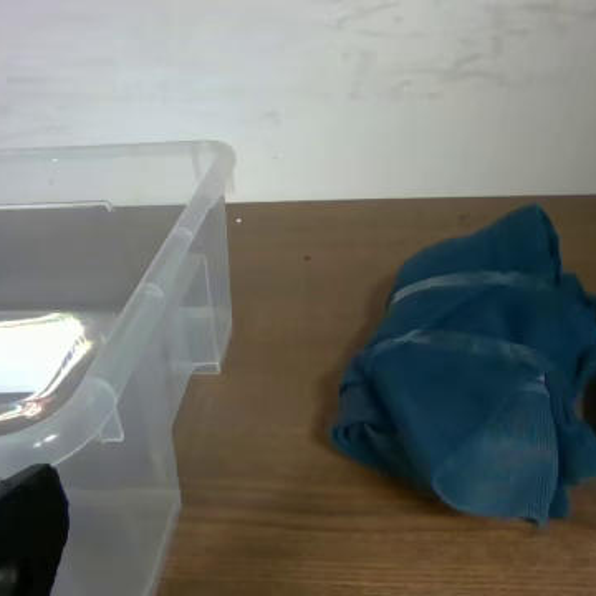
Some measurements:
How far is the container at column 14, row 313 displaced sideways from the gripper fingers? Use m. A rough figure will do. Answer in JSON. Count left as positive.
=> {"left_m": 0.25}
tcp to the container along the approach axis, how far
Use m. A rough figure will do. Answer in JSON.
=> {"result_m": 0.32}
